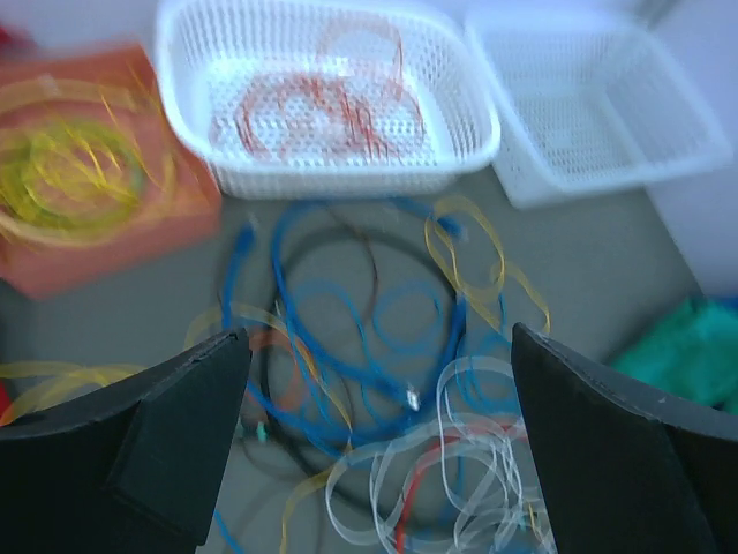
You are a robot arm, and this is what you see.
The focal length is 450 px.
Q1. Is pixel <193, 197> further away from the camera than pixel <524, 194>?
A1. no

Q2. What is the Euclidean distance between pixel <147, 212> and pixel <307, 317>, in centimetres?
A2. Around 19.1 cm.

Q3. Which is farther from the spot the photo was taken from, pixel <246, 523> or pixel <307, 317>?
A3. It's pixel <307, 317>.

Q4. From where the camera sits, does pixel <594, 244> lie nearer than pixel <570, 435>?
A4. no

Q5. i need the depth for pixel <147, 212>
Use centimetres.
A5. Maybe 44.6 cm.

